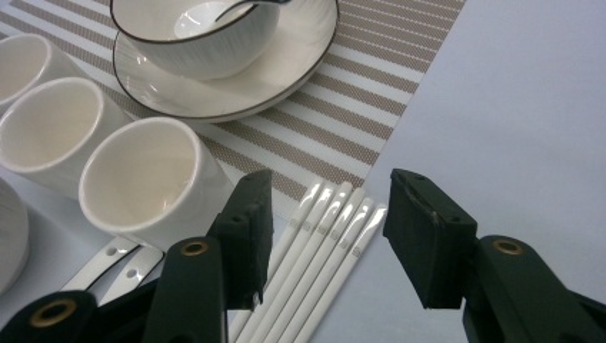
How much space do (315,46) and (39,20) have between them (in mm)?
309

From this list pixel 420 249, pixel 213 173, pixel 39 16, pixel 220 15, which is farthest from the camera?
pixel 39 16

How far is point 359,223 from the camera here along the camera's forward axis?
0.630ft

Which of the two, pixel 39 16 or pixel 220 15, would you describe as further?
pixel 39 16

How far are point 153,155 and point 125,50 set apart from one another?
13.0 cm

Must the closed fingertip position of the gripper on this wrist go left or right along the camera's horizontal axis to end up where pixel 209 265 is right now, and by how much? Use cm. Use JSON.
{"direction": "left", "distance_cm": 2.8}

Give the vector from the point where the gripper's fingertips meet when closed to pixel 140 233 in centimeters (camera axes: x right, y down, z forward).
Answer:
(-8.2, 2.1, 2.7)

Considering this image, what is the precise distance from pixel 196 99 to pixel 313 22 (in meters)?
0.116

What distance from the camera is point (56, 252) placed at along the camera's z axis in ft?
0.695

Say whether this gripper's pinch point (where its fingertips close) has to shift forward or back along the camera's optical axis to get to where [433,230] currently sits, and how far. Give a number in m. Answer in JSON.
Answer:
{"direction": "back", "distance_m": 0.040}

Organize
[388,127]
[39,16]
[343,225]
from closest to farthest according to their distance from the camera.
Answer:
[343,225], [388,127], [39,16]

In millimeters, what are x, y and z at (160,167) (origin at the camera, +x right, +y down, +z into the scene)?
(-86, -2, 187)

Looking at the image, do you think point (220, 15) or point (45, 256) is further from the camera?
point (220, 15)

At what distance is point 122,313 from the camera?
0.202 ft

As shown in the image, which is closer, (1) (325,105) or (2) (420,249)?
(2) (420,249)

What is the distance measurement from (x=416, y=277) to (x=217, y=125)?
196mm

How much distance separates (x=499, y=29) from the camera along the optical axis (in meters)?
0.250

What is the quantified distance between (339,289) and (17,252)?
7.63 inches

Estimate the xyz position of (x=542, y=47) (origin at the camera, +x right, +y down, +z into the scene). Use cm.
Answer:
(18.4, -9.5, 23.7)

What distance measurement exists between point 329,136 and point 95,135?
14.3 centimetres

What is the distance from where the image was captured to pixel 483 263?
0.066m

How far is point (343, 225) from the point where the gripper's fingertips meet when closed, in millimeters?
85

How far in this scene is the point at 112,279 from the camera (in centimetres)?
19.4

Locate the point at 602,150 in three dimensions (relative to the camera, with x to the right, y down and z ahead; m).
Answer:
(0.192, -0.013, 0.197)

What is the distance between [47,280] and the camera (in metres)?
0.204

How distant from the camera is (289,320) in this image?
17.5 centimetres

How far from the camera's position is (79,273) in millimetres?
190
